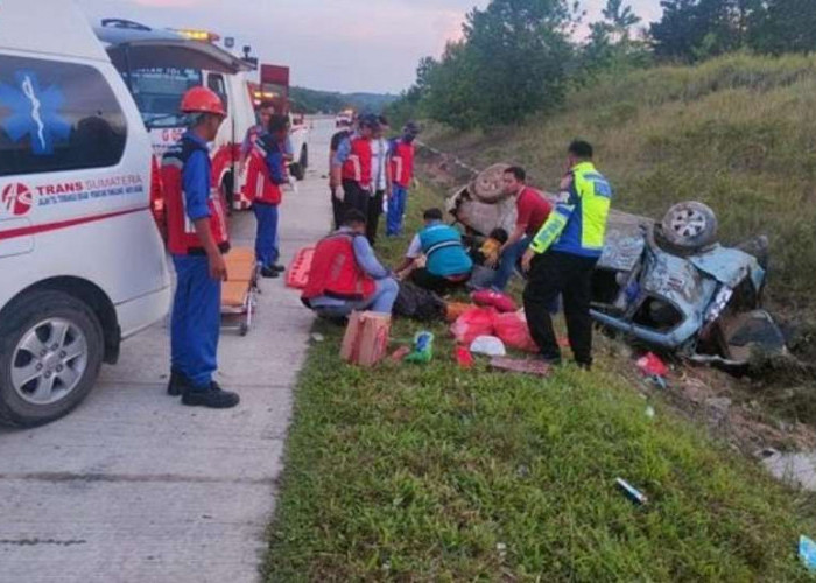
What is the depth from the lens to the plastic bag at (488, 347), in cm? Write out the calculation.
Edges: (469, 347), (506, 350)
Physical size parallel to the image plane ≈ 29.0 cm
Size in pixels = √((506 - 469)² + (350 - 347)²) = 37 px
Focal length ≈ 760 px
Depth = focal length × physical size / size in pixels = 760 × 29.0 / 37 = 595.7 cm
